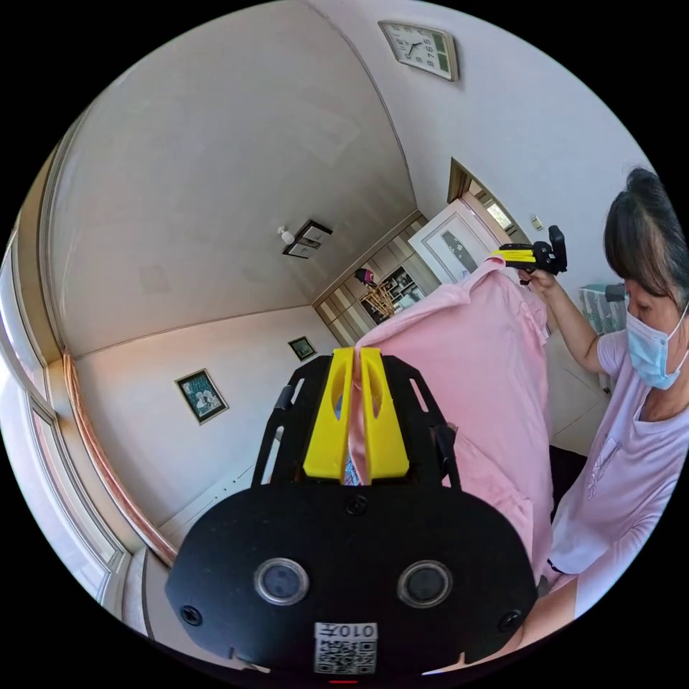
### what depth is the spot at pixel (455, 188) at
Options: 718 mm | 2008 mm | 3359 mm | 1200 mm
2008 mm

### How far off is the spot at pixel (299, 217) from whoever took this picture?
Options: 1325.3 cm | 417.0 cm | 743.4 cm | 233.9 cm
233.9 cm

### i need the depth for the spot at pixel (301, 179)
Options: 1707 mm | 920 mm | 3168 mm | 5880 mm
1707 mm

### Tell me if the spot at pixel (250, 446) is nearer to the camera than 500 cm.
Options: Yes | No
Yes

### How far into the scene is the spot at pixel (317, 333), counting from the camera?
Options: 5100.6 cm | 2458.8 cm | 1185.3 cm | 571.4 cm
571.4 cm

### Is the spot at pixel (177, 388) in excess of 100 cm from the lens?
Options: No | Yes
Yes

